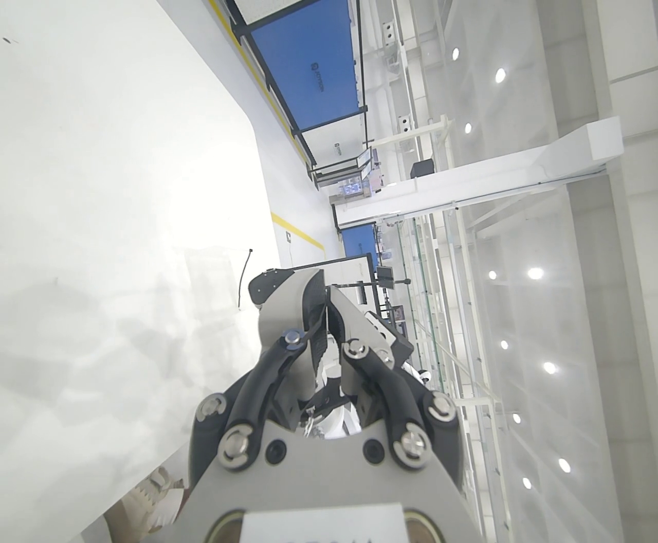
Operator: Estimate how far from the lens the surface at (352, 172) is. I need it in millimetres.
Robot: 3627 millimetres.
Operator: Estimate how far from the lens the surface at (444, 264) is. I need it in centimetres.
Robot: 464.6 centimetres.
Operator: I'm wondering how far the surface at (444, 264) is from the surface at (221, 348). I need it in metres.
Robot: 5.044 metres.
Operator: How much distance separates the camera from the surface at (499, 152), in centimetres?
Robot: 323.4 centimetres.
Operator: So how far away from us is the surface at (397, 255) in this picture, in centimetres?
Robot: 479.3 centimetres.
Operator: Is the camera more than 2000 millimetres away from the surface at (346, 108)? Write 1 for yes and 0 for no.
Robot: 1
